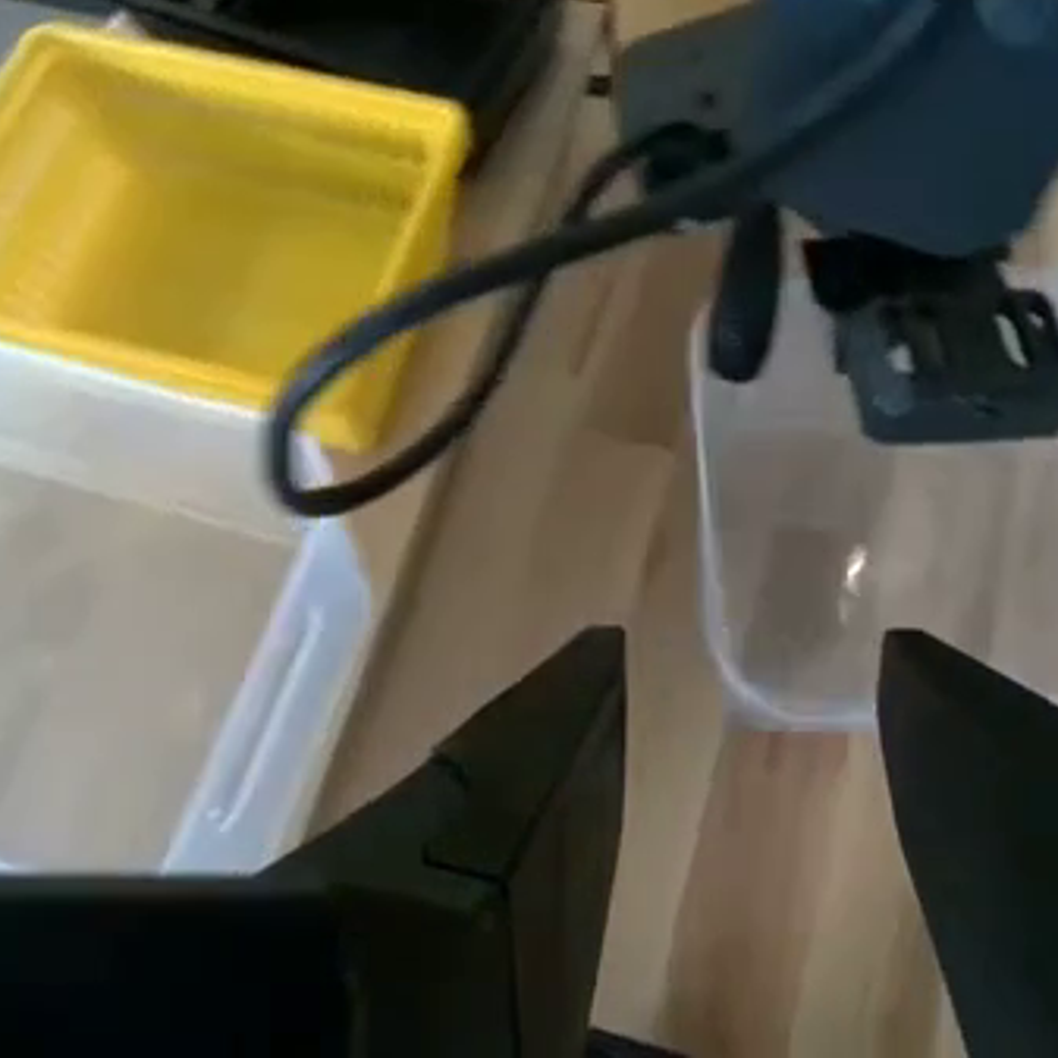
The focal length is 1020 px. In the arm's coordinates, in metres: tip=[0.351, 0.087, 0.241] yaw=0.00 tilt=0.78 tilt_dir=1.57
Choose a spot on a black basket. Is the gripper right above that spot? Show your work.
Black basket: pixel (415, 7)
Going straight down, the gripper lands at: (714, 878)
Offset right in the image ≈ -0.124 m
Offset up in the image ≈ 0.350 m
Image right, in the arm's axes = (cos(yaw), sin(yaw)) = (cos(0.00), sin(0.00)) = (1.000, 0.000)
Image up, in the arm's axes = (-sin(yaw), cos(yaw)) = (0.000, 1.000)
Move = offset right * image right + offset up * image up = -0.124 * (1.000, 0.000) + 0.350 * (0.000, 1.000) = (-0.124, 0.350) m
Target = tip + move = (0.351, 0.087) + (-0.124, 0.350) = (0.227, 0.437) m
Distance to move = sqrt((-0.124)^2 + 0.350^2) = 0.371 m
Lined up (within 0.02 m)? 0.371 >= 0.02, so no
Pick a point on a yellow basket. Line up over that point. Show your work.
Yellow basket: pixel (186, 199)
Going straight down, the gripper lands at: (714, 878)
Offset right in the image ≈ -0.202 m
Offset up in the image ≈ 0.245 m
Image right, in the arm's axes = (cos(yaw), sin(yaw)) = (cos(0.00), sin(0.00)) = (1.000, 0.000)
Image up, in the arm's axes = (-sin(yaw), cos(yaw)) = (0.000, 1.000)
Move = offset right * image right + offset up * image up = -0.202 * (1.000, 0.000) + 0.245 * (0.000, 1.000) = (-0.202, 0.245) m
Target = tip + move = (0.351, 0.087) + (-0.202, 0.245) = (0.149, 0.332) m
Distance to move = sqrt((-0.202)^2 + 0.245^2) = 0.318 m
Lined up already (within 0.02 m)? 0.318 >= 0.02, so no
